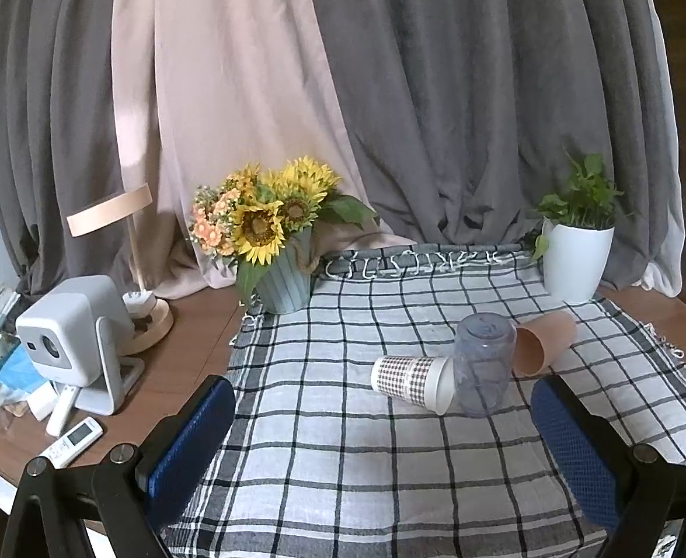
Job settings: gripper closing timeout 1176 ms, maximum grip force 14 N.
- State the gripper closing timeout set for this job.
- 1176 ms
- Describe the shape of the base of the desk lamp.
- Round, like a disc.
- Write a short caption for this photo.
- Cups and potted plants around a checked cloth
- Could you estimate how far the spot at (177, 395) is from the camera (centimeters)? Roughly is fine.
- 50 centimetres
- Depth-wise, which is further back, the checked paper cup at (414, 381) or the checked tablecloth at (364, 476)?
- the checked paper cup
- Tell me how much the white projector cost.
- Can't tell from the photo.
